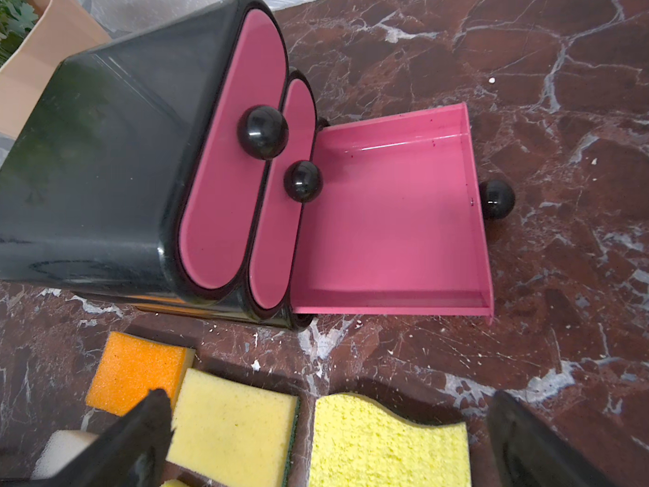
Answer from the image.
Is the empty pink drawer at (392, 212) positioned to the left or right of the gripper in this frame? Right, no doubt.
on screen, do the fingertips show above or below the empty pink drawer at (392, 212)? The fingertips appear below the empty pink drawer at (392, 212) in the frame.
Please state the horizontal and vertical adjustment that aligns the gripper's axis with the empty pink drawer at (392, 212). It's 2.4 in right and 1.5 in down in the gripper's frame.
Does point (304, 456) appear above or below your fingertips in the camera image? In the camera image, point (304, 456) is below the fingertips.
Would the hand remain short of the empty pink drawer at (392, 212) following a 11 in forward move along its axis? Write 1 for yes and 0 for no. 0
